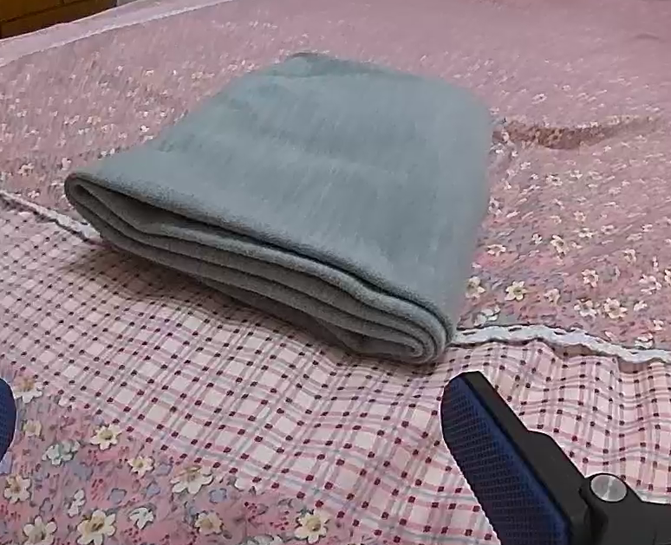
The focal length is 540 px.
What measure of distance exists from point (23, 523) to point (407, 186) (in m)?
0.215

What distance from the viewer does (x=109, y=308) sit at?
0.221 m

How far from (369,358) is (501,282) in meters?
0.081

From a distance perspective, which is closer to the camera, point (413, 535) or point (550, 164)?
point (413, 535)

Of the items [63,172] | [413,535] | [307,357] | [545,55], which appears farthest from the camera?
[545,55]

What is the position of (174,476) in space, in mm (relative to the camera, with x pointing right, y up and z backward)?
(-52, -70, -167)

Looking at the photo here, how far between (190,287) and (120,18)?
2.115 ft

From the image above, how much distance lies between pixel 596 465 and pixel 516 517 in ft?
0.365

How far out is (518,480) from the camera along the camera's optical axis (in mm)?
89

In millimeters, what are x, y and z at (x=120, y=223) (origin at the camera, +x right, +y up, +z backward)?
(-94, 21, -223)

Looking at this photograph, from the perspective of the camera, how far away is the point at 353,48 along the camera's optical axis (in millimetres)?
584

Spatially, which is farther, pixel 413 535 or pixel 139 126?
pixel 139 126

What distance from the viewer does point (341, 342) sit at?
223 mm

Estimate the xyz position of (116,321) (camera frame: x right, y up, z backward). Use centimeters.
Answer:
(-9.3, -2.2, -21.5)

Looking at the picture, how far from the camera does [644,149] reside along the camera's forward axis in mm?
382

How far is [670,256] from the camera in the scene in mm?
265

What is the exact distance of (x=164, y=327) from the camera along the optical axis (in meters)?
0.216

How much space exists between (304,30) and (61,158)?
43.5 centimetres

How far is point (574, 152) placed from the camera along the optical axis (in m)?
0.364

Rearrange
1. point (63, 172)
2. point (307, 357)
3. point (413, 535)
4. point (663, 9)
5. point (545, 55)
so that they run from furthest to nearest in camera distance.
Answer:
point (663, 9) → point (545, 55) → point (63, 172) → point (307, 357) → point (413, 535)

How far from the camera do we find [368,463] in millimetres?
178

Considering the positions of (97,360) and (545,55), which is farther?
(545,55)

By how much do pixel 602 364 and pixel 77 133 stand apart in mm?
360
